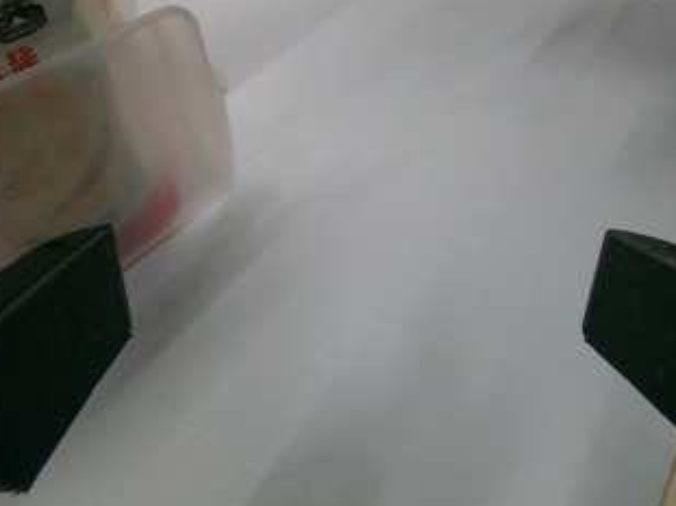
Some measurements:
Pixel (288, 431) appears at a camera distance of 14.9 cm.
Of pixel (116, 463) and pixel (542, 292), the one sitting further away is pixel (542, 292).
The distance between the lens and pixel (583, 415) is 15.0 cm.
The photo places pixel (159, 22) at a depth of 14.5 cm.
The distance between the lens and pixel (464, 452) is 14.3 cm.
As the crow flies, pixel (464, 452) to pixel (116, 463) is 10.7 cm.
